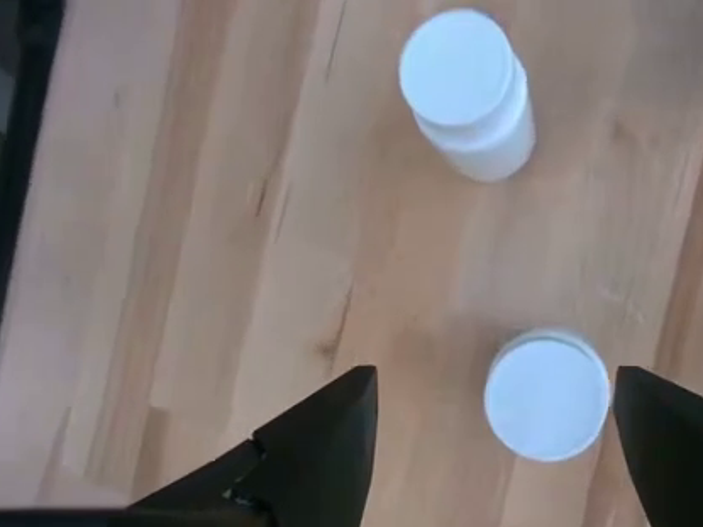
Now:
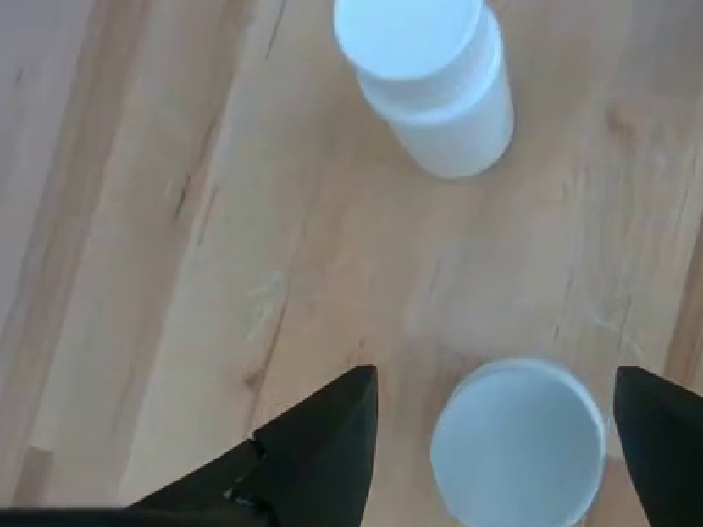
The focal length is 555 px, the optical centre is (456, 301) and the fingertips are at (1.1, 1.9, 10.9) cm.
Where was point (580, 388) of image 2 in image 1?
[592, 352]
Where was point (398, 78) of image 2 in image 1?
[450, 124]
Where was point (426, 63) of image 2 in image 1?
[471, 111]
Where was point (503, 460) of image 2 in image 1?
[539, 404]
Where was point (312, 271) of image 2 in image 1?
[372, 260]
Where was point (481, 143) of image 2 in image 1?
[510, 157]
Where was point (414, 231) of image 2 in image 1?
[454, 226]
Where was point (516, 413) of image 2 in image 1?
[545, 376]
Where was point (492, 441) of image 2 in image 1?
[528, 397]
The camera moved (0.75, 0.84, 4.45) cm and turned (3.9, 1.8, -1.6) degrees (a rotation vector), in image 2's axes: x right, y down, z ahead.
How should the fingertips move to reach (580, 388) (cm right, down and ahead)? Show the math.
Match in image 1: (592, 352)
Lens distortion: small
Without the rotation = (592, 352) rotated by (-3.9, -1.8, 1.6) degrees = (573, 393)
Shift in x = 573 - 580 = -7 px, too small to triangulate
Depth: about 10.9 cm
Right of the camera = (x - centre x) * depth / focal length = (580 - 456) * 10.9 / 555 = 2.4 cm
Down from the camera = (y - centre y) * depth / focal length = (388 - 301) * 10.9 / 555 = 1.7 cm
Offset = (right, down, depth) - fingertips = (2.4, 1.7, 10.9) - (1.1, 1.9, 10.9) = (1.3, -0.2, 0.0) cm
Is that point where the fingertips would close? yes
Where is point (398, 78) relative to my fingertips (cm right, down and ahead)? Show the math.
Match in image 1: (450, 124)
Lens distortion: small
Without the rotation = (450, 124) rotated by (-3.9, -1.8, 1.6) degrees = (437, 164)
Shift in y = 164 - 78 = 86 px
Pixels from centre = 164 - 301 = -137 px
Depth = (focal length * move down - pixels from centre * move ahead) / shift = (555 * 0.84 - (-137) * 4.45) / 86 = (466.2 - (-609.65)) / 86 = 1075.85 / 86 = 12.5 cm
Right of the camera = (x - centre x) * depth / focal length = (398 - 456) * 12.5 / 555 = -1.3 cm
Down from the camera = (y - centre y) * depth / focal length = (78 - 301) * 12.5 / 555 = -5.0 cm
Offset = (right, down, depth) - fingertips = (-1.3, -5.0, 12.5) - (1.1, 1.9, 10.9) = (-2.4, -6.9, 1.6) cm
Is that point where the fingertips would close? no
